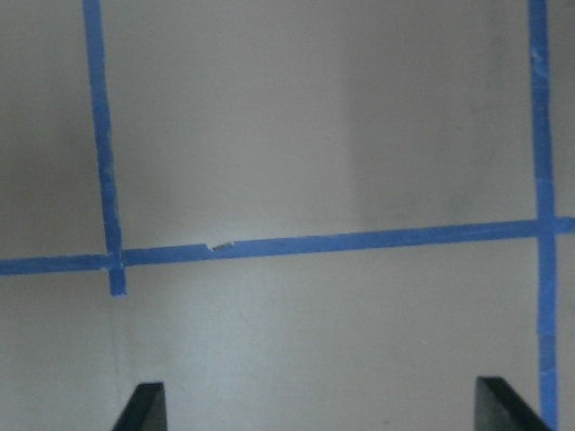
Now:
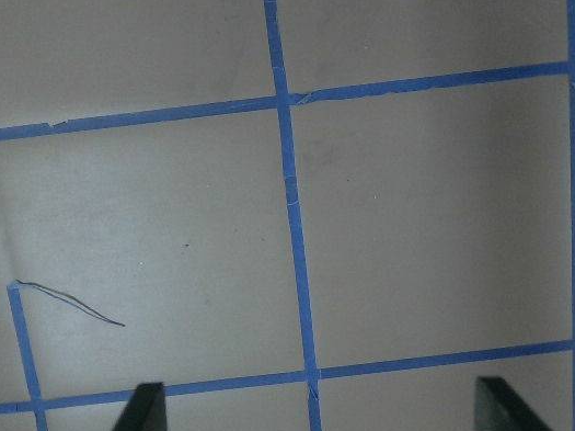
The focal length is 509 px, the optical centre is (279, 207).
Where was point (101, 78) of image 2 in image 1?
[286, 186]
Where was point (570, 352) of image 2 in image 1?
out of view
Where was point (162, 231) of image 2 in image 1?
[353, 402]
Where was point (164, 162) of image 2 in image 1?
[365, 306]
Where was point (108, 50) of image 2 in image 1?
[300, 148]
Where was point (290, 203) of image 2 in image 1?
[544, 372]
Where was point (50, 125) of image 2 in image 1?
[210, 248]
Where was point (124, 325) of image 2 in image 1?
out of view
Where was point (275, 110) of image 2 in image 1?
[534, 239]
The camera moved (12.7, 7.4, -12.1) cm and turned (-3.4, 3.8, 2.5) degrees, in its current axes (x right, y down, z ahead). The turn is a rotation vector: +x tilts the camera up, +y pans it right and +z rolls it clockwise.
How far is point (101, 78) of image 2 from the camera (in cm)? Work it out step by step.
Same point in image 1: (286, 186)
Lens distortion: small
With the camera's turn undone = (286, 186) rotated by (3.4, -3.8, -2.5) degrees = (251, 156)
Parallax in x = 251 - 101 = 150 px
Pixels from centre = 251 - 279 = -28 px
Depth = (focal length × move right - pixels from centre × move ahead) / parallax = (509 × 12.7 - (-28) × (-12.1)) / 150 = (6464.3 - 338.8) / 150 = 6125.5 / 150 = 40.8 cm
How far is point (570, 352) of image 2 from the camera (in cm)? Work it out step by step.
Same point in image 1: out of view, so can't triangulate
Estimated depth ≈ 45.6 cm
